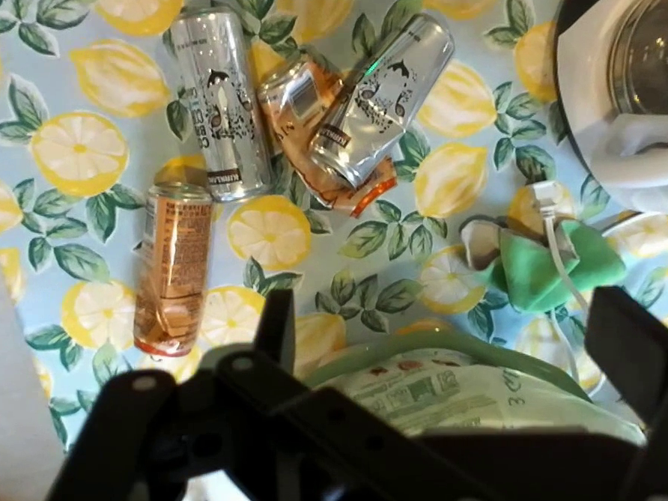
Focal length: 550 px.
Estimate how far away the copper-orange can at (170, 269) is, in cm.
48.0
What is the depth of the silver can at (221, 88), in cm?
43.6
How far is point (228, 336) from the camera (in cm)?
55.6
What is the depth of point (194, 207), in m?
0.472
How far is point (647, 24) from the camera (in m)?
0.469
